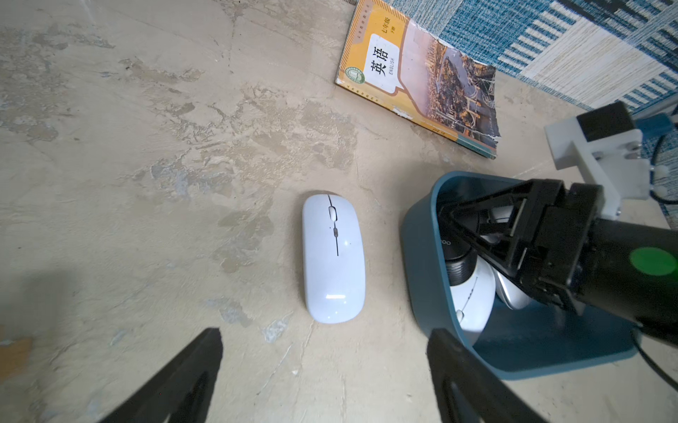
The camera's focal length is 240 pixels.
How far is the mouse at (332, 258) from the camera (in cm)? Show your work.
Physical size ≈ 5.4 cm
Opposite edges: (303, 259), (364, 257)
Apparent size = √((364 - 303)² + (259 - 257)²) = 61 px
Distance from the camera = focal length × physical size / apparent size = 240 × 5.4 / 61 = 21.2 cm
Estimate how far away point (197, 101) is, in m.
0.241
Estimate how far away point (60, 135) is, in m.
0.193
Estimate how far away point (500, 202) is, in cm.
19.6
